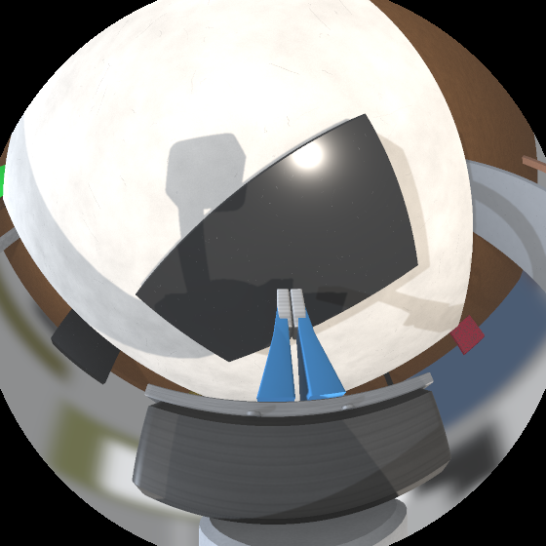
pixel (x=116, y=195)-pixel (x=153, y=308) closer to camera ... Pixel (x=116, y=195).
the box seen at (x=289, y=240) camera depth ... 11 cm.
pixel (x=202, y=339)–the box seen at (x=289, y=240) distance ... 13 cm.
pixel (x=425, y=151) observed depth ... 9 cm.
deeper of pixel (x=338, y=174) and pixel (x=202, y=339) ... Pixel (x=202, y=339).
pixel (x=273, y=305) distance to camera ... 14 cm.
